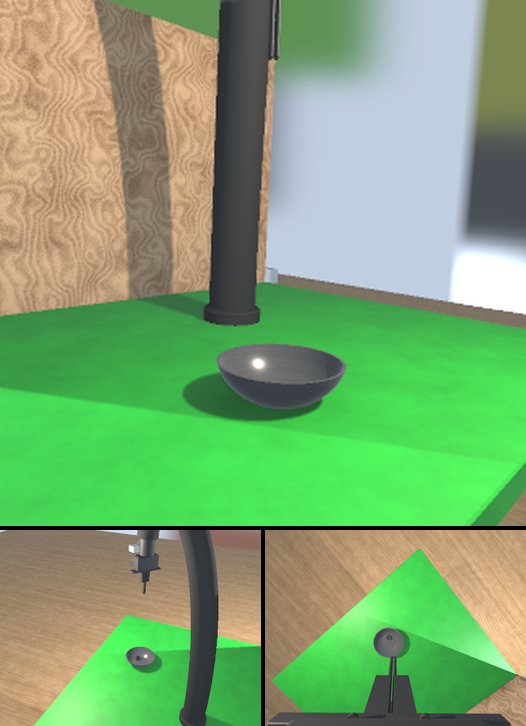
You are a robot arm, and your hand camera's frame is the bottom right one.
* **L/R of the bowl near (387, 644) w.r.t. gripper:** Left
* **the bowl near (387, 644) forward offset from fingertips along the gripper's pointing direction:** 0.30 metres
